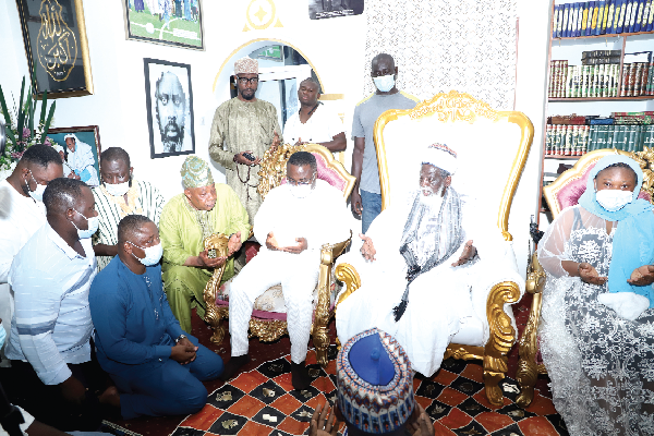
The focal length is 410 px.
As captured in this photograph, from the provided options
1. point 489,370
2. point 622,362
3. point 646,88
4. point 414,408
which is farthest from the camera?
point 646,88

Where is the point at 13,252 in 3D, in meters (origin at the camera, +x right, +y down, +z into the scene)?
(-2.09, 0.23, 2.75)

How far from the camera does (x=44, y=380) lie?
2271mm

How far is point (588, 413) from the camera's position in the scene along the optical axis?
7.54ft

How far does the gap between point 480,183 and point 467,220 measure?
0.44 metres

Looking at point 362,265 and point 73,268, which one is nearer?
point 73,268

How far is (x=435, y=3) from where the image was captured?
4363mm

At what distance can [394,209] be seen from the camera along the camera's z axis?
331 centimetres

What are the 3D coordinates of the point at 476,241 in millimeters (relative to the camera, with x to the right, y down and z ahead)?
(1068, 167, 2943)

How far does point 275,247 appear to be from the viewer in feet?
10.6

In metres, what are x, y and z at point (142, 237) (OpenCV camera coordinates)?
(-1.08, 0.11, 2.42)

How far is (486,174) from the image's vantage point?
3.30m

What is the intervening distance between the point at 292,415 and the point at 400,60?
3.73 meters

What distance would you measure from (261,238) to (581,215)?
2321 mm

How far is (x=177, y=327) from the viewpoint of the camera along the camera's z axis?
2846 mm

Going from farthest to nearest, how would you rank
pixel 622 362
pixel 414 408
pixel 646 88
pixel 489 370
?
1. pixel 646 88
2. pixel 489 370
3. pixel 622 362
4. pixel 414 408

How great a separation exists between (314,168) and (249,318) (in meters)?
1.31

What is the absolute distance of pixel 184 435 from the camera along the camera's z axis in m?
2.53

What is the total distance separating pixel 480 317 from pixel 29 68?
5.70 metres

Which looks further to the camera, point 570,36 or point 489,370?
point 570,36

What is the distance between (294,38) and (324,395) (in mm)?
4084

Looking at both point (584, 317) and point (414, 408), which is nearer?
point (414, 408)

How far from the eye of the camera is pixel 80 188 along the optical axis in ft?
7.81
